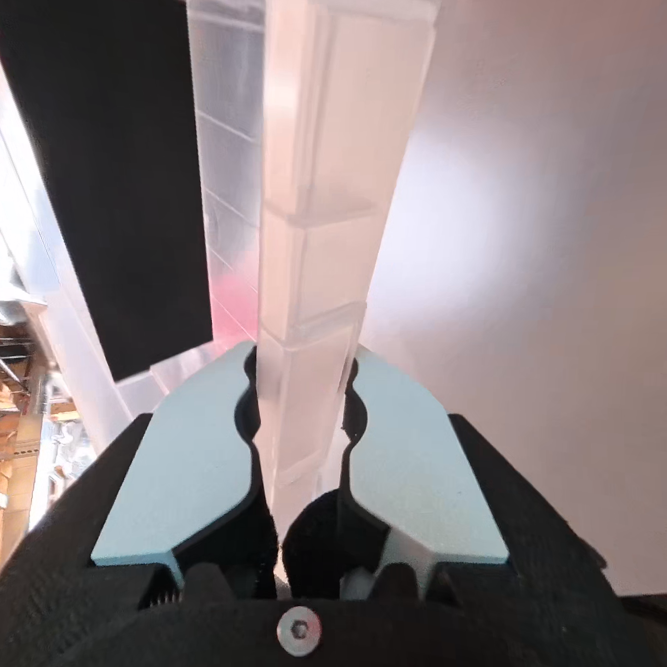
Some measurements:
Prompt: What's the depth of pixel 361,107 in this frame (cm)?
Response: Pixel 361,107 sits about 7.3cm away.

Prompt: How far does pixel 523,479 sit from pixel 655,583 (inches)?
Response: Approximately 5.0in.

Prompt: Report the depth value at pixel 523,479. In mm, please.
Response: Close to 76mm.

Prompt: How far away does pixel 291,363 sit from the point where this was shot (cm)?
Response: Maybe 10.1cm.

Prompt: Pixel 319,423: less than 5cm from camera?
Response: Nope.

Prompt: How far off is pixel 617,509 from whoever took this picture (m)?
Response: It's about 0.156m away.

